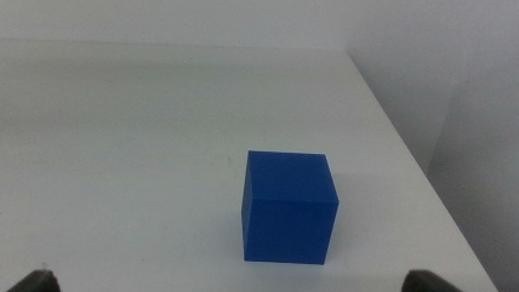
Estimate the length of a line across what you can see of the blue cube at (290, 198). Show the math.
Physical span ≈ 6.7 cm
Edge pixels: (287, 262), (293, 153)
Span in the image = sqrt((293 - 287)^2 + (262 - 153)^2) = 109 px
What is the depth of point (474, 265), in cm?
34.1
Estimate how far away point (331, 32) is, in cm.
61.5
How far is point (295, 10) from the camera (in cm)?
59.9
